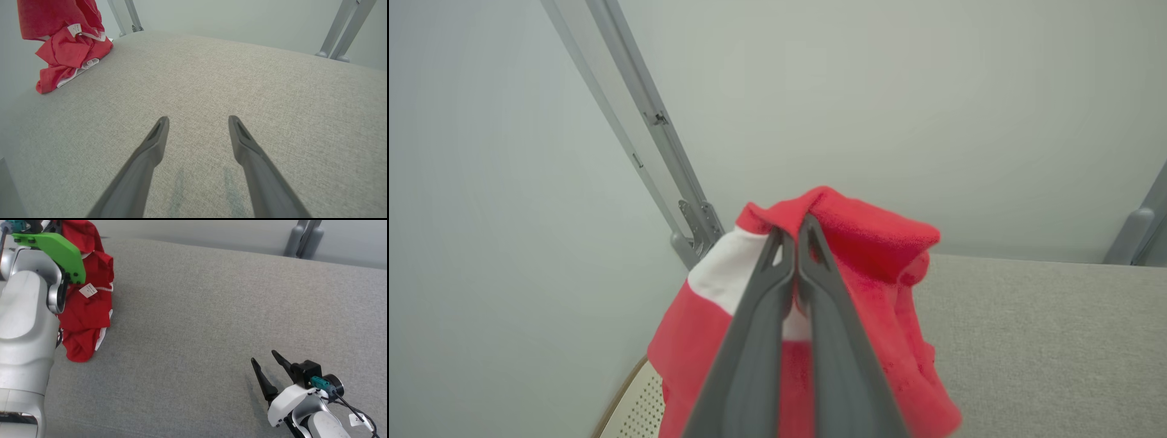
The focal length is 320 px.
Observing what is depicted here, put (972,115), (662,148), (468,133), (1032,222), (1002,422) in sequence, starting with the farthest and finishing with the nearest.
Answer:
(662,148) → (1032,222) → (972,115) → (468,133) → (1002,422)

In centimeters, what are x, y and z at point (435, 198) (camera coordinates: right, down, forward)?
(-39.3, -2.3, 34.8)

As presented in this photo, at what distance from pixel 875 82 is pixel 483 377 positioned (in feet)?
2.40

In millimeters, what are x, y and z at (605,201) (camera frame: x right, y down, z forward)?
(-318, -33, 583)

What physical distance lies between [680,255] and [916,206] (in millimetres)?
590

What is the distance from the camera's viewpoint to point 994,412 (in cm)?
26.3

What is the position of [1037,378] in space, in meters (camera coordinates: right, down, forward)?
(0.236, 0.145, 0.273)

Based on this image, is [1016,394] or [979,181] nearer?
[1016,394]

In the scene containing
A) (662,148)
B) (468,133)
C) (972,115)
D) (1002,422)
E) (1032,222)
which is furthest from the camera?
(662,148)

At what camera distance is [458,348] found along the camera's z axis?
372mm

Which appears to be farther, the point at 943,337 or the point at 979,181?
the point at 979,181

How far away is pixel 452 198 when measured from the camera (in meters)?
0.36

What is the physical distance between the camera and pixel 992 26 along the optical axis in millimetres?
440

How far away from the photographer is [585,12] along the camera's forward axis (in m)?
0.53

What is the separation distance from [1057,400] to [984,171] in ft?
1.47

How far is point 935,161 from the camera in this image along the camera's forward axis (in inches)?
24.00

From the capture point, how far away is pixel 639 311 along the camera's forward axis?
26.73 inches

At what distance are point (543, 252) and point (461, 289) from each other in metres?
0.11

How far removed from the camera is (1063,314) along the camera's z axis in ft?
1.03

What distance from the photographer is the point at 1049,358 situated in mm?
283

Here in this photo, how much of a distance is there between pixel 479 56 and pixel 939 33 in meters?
0.65

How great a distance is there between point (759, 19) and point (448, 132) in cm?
47.5
